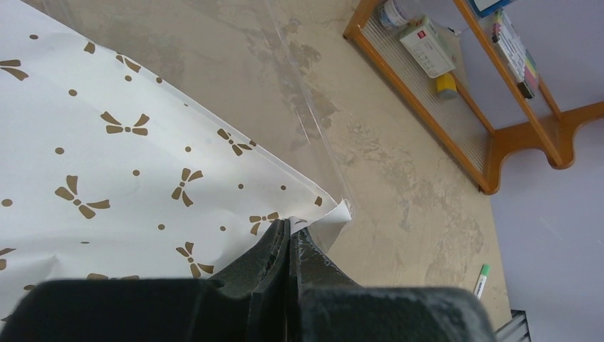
Q: Which of the spot at (340,47) and the spot at (483,289) is the camera farther from?
A: spot at (483,289)
Q: Which of the spot at (453,94) and the spot at (521,65) is the camera farther from?
A: spot at (453,94)
Q: Which of the spot at (300,232) and the spot at (31,276) is the camera farther from?
A: spot at (31,276)
Q: Let me know the depth of the spot at (404,229). I need it in inches. Number only.
A: 20.5
Q: How far from the spot at (521,65) is the spot at (404,229) in inches? Number only.
A: 13.7
